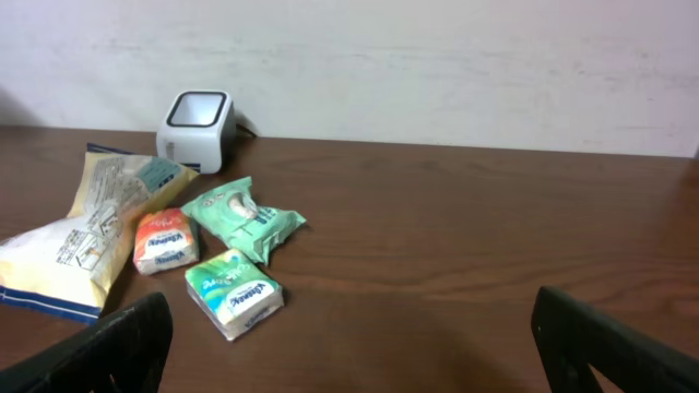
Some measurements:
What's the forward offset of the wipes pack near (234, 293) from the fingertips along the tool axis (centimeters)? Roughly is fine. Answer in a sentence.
Along where the gripper points, the separation between its tips and the wipes pack near (234, 293) is 14 centimeters.

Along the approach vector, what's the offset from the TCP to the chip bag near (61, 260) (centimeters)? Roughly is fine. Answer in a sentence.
Projected onto the approach axis, the distance from the fingertips to the chip bag near (61, 260) comes to 16 centimeters.

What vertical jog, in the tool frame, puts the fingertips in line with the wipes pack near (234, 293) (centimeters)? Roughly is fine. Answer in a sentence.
The up/down offset of the wipes pack near (234, 293) from the tool axis, in gripper coordinates, is 11 centimeters down.

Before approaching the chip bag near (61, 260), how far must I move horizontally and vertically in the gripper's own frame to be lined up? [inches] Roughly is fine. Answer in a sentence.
The alignment correction needed for the chip bag near (61, 260) in the gripper's frame is 9 inches left and 4 inches down.

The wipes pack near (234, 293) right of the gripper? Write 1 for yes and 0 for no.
0

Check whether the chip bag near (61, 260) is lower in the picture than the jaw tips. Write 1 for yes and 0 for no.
0.

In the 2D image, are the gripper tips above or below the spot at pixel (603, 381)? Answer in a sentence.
The gripper tips appear above the spot at pixel (603, 381) in the 2D image.

